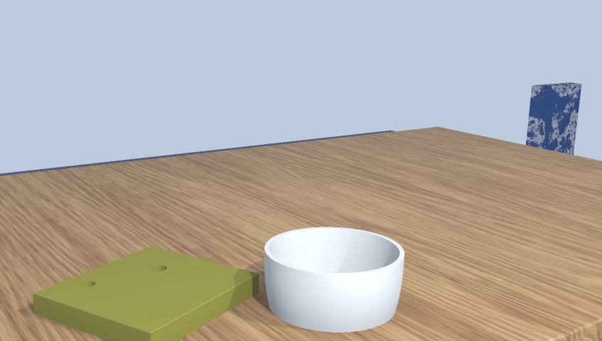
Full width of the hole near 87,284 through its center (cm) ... 1.2 centimetres
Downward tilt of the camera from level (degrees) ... 13°
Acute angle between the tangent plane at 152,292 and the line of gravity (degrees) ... 90°
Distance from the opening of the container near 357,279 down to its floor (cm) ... 4.2 centimetres
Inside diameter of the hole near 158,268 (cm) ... 1.5 centimetres
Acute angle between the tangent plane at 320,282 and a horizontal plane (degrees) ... 89°
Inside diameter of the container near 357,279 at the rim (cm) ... 11.0 centimetres
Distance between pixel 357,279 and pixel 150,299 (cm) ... 16.5 centimetres
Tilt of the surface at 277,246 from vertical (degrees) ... 1°
